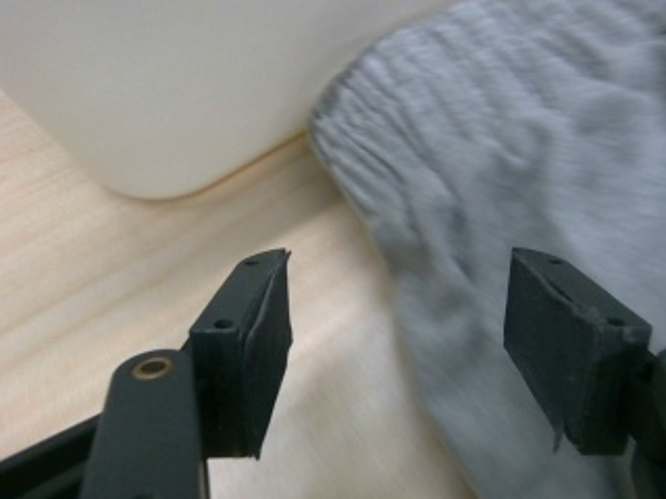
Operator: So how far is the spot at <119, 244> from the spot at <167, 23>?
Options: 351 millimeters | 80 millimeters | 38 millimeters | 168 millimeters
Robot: 80 millimeters
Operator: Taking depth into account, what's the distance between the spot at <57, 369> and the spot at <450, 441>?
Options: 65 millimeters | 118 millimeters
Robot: 118 millimeters
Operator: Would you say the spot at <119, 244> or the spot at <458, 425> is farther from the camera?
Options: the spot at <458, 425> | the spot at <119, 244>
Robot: the spot at <119, 244>
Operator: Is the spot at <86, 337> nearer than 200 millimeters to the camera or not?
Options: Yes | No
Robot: Yes
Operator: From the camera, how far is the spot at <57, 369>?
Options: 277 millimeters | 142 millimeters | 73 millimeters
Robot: 142 millimeters
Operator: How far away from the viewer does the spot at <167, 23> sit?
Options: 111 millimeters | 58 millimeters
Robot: 111 millimeters
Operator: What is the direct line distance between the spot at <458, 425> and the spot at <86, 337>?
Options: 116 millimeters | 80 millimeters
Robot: 116 millimeters
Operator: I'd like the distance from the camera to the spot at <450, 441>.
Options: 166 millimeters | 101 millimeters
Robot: 101 millimeters
